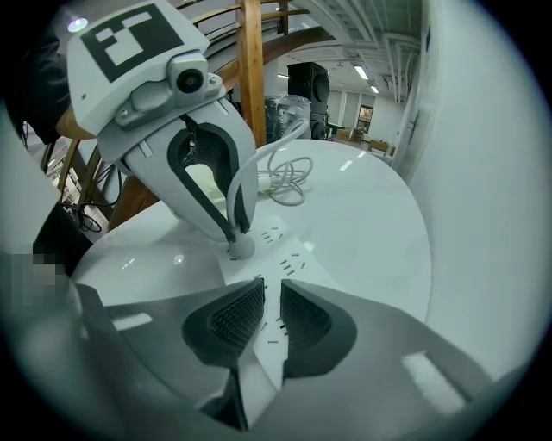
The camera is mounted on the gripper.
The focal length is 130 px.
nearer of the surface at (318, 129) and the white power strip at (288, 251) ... the white power strip at (288, 251)
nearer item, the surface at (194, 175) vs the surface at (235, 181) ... the surface at (235, 181)
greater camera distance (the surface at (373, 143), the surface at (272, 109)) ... the surface at (373, 143)
